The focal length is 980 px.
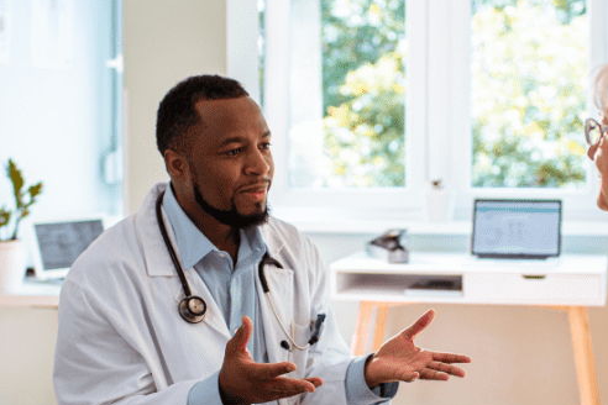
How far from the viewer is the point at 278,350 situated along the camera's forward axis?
1.71 metres

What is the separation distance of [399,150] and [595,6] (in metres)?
0.98

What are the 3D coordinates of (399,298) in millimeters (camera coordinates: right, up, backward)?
(325, -325, -3291)

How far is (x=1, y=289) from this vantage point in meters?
3.09

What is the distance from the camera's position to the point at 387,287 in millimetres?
3435

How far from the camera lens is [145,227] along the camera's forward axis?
1.67m

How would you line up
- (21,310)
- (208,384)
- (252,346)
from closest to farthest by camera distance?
1. (208,384)
2. (252,346)
3. (21,310)

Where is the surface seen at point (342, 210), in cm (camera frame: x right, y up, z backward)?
(17, -4, -419)

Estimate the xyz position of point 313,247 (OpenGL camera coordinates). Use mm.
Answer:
(18, -87, -1874)

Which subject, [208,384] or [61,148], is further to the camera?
[61,148]

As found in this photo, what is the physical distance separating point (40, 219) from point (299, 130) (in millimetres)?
1143

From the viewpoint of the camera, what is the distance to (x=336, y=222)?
3.98 m

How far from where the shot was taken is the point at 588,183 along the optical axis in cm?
403

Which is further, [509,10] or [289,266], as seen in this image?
[509,10]

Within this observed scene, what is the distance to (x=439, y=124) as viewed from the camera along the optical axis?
4.11 meters

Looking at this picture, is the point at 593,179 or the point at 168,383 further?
the point at 593,179

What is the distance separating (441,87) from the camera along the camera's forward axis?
4.09 meters

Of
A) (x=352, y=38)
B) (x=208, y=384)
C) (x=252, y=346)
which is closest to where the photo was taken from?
(x=208, y=384)

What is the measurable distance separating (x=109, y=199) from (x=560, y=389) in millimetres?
2158

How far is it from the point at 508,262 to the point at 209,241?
1907mm

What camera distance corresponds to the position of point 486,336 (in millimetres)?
3903

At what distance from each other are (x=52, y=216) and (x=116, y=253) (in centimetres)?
247

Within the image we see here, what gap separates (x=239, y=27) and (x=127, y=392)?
8.23ft
